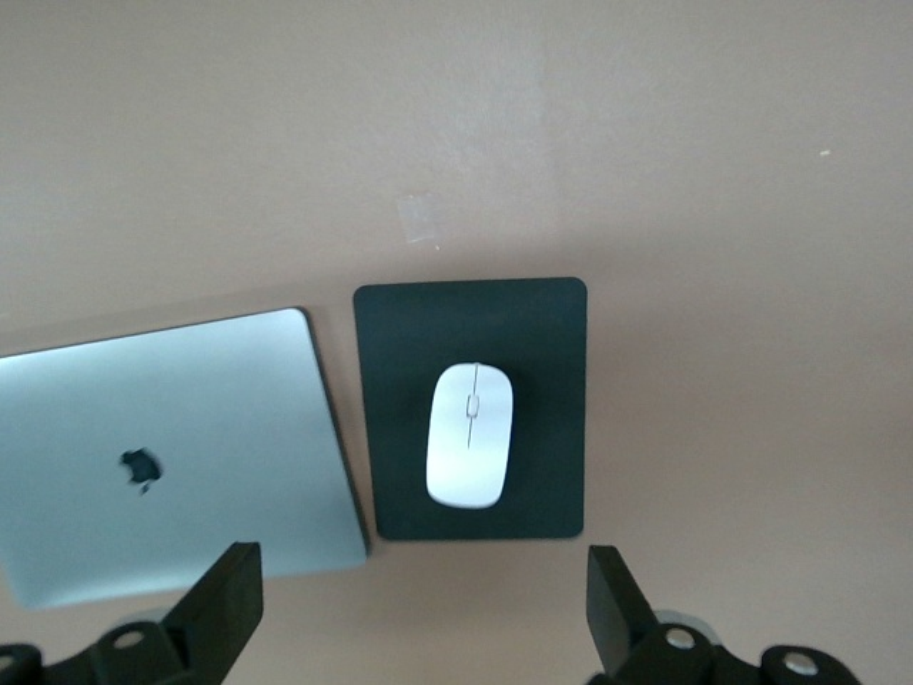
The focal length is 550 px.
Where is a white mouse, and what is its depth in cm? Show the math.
Position in the image: (474, 393)
Endpoints: (430, 431), (509, 439)
Span in pixels = sqrt((509 - 430)^2 + (439 - 431)^2) = 79 px
Physical span: about 5.7 cm
Depth = focal length * physical span / span in pixels = 550 * 5.7 / 79 = 39.7 cm
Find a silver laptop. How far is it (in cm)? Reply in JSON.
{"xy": [157, 448], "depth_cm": 41.2}
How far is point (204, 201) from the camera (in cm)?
37.5
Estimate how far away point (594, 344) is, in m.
0.39
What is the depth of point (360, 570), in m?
0.45
